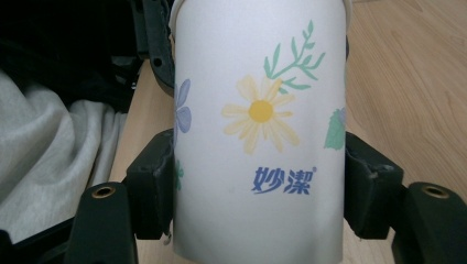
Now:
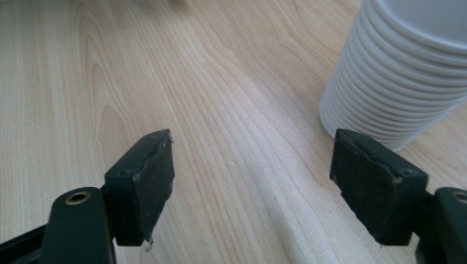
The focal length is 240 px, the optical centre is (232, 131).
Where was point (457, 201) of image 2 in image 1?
on the gripper
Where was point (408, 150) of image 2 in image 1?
out of view
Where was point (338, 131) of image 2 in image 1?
on the gripper
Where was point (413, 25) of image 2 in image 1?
out of view
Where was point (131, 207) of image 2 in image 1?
on the gripper
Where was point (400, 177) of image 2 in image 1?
on the gripper
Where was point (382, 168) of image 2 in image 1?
on the gripper
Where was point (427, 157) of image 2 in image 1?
out of view
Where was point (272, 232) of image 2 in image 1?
out of view
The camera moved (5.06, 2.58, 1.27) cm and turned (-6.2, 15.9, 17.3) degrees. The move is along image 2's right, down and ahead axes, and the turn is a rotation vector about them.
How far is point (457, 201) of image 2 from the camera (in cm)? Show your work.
Match in image 1: it moves with the camera, so can't triangulate
Depth ≈ 6.0 cm
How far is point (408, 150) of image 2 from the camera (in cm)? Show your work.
Match in image 1: out of view, so can't triangulate
Depth ≈ 17.7 cm
